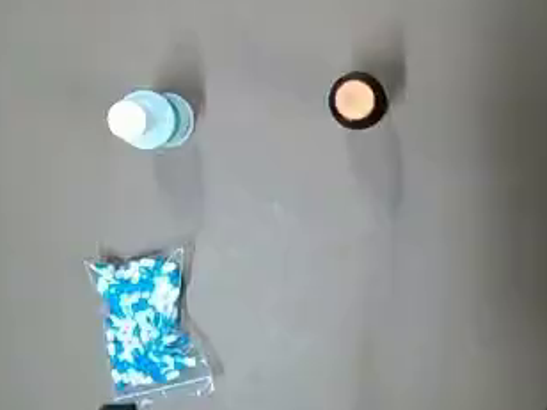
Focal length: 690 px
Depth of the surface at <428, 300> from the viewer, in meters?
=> 0.603
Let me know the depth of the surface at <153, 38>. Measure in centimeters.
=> 62.0
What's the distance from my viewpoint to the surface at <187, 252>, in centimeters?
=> 63.7
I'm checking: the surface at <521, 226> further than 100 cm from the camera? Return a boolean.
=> False
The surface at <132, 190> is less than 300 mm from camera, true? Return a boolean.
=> False
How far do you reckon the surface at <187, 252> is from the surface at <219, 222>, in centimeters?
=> 4.0
